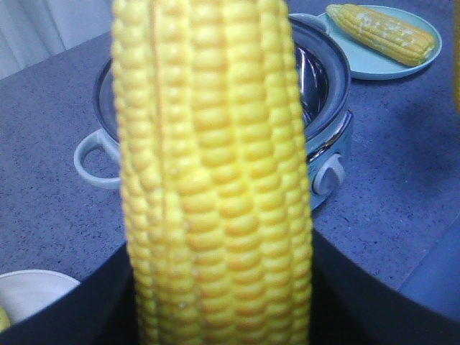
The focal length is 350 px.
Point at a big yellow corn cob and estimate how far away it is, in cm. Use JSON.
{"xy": [216, 198], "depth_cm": 7.6}
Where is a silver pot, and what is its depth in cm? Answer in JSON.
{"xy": [323, 67], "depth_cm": 34.3}
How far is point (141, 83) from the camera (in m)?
0.075
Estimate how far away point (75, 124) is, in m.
0.498
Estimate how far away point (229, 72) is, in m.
0.074
